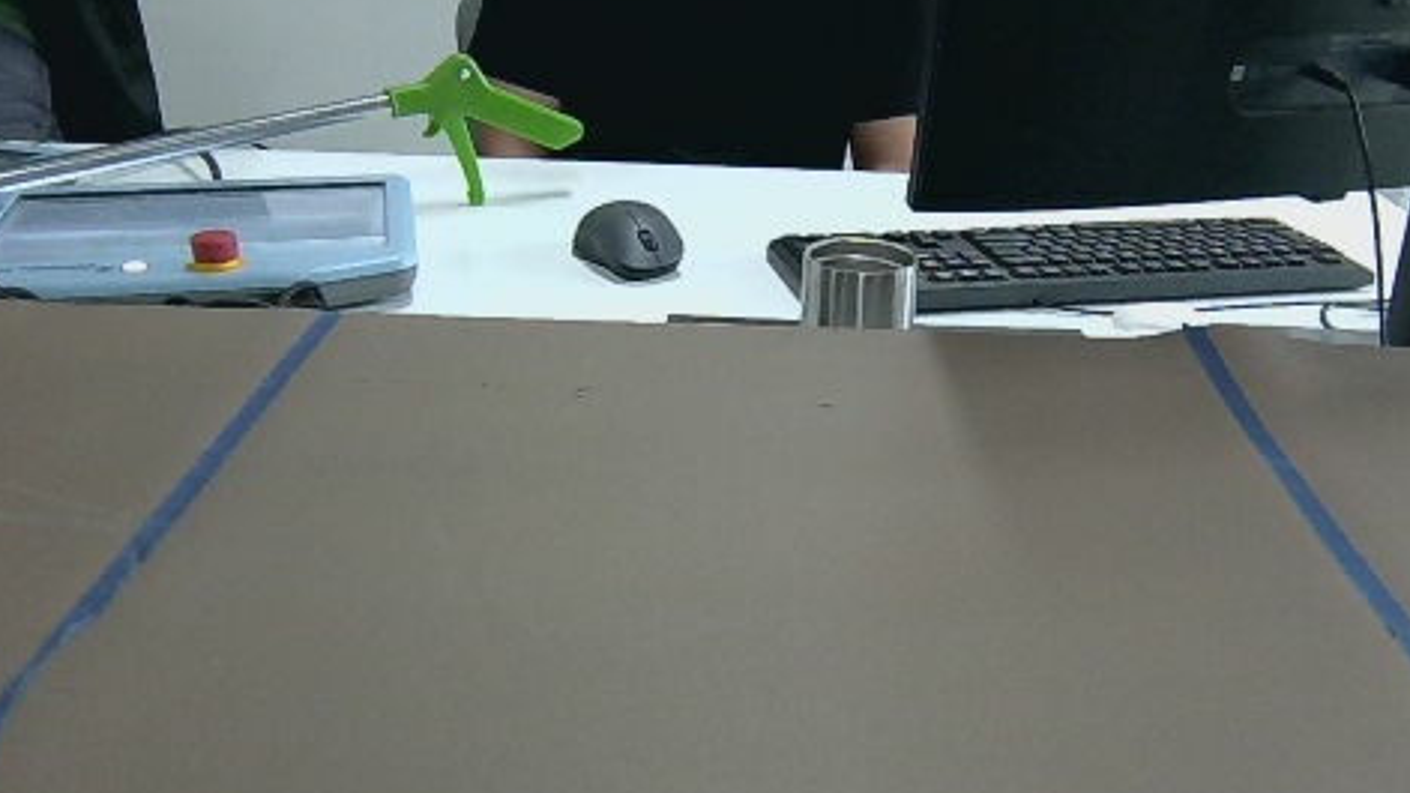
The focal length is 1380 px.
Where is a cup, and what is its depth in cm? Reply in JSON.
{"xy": [857, 276], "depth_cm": 67.2}
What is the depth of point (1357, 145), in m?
0.78
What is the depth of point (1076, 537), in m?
0.48
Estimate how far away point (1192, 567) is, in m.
0.46
